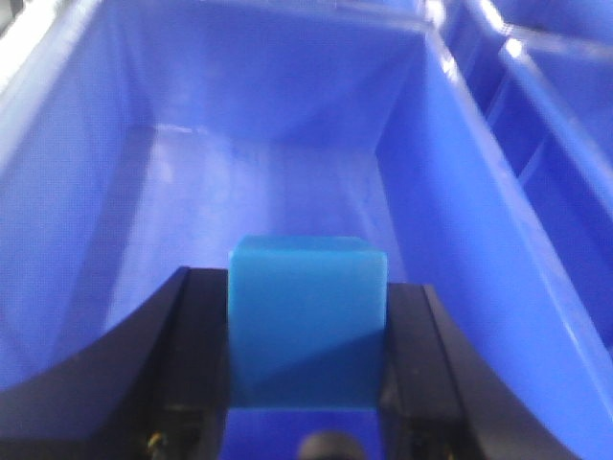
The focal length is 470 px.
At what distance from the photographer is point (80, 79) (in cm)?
39.0

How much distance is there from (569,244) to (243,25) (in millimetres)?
368

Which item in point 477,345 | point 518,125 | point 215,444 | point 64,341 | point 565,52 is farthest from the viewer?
point 565,52

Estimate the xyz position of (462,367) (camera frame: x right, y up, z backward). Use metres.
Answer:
(0.029, -0.028, -0.083)

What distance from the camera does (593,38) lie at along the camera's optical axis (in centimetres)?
70.0

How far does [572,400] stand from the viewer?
25.8 centimetres

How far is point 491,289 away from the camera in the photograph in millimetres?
340

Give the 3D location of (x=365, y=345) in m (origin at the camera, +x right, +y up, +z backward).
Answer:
(0.015, -0.029, -0.099)

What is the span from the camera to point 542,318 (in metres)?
0.29

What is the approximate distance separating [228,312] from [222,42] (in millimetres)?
446

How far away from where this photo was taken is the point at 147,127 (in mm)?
564

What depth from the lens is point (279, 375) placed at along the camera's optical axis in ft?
0.32

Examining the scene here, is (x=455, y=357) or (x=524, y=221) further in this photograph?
(x=524, y=221)

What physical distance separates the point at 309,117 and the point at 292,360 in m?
0.49

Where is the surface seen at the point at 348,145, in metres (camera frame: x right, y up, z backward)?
(0.068, 0.082, -0.609)

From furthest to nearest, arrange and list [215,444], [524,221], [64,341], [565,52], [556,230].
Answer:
[565,52], [556,230], [64,341], [524,221], [215,444]

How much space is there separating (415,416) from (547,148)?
1.442ft

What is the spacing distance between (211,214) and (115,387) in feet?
1.43

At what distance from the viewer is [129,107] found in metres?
0.53

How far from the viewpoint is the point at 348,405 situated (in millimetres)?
101

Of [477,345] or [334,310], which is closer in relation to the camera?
[334,310]

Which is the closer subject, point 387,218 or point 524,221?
point 524,221

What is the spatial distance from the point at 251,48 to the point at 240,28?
2.3 cm
